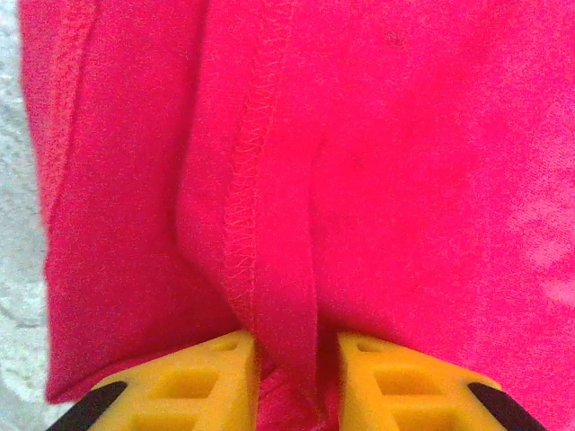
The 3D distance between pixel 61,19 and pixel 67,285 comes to 56 mm.
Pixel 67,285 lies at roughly 77 mm from the camera.
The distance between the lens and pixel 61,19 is 71 mm.
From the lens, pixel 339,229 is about 89 mm away.
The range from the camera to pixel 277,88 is 81 mm.
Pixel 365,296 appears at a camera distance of 88 mm.
